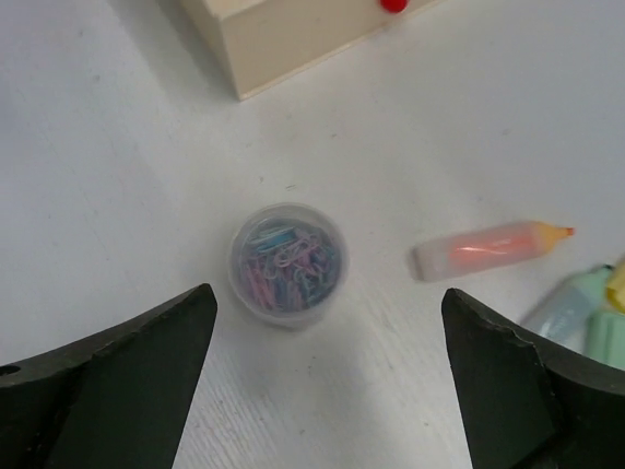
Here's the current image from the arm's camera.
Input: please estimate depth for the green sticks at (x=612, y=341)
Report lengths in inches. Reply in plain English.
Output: I'd estimate 9.9 inches.
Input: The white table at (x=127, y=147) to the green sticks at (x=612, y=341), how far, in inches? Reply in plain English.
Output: My estimate is 12.4 inches.
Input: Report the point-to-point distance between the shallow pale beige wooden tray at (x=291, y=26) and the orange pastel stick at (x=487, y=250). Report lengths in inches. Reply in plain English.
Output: Roughly 6.8 inches in a straight line.
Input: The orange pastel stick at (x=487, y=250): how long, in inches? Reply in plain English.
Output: 4.2 inches end to end.
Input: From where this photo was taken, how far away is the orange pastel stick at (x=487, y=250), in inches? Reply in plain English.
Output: That's 10.2 inches.
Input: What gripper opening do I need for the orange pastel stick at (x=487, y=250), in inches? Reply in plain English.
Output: Probably around 1.0 inches.
